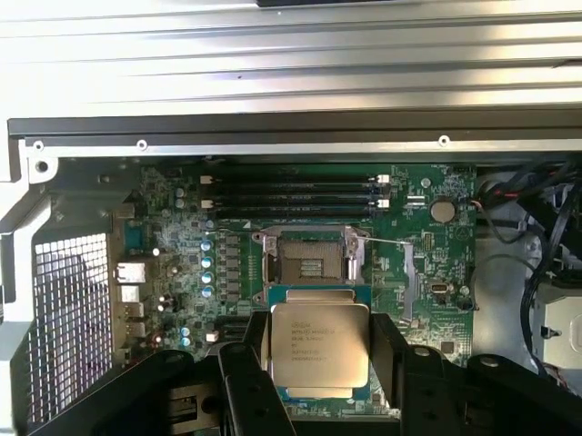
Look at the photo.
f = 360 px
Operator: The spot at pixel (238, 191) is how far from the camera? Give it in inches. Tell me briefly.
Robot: The estimated depth of the spot at pixel (238, 191) from the camera is 12.5 inches.
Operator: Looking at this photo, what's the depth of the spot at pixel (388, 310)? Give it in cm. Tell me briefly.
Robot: In camera coordinates, the spot at pixel (388, 310) has a depth of 32.3 centimeters.
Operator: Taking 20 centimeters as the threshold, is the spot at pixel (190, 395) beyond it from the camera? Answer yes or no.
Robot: No.
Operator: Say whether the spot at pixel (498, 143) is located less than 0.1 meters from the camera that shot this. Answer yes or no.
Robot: No.
